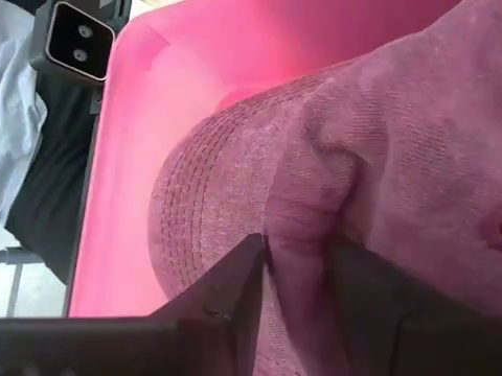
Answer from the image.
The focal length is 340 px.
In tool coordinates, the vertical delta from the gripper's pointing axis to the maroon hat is 3.5 centimetres up.
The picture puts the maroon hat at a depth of 8.3 centimetres.
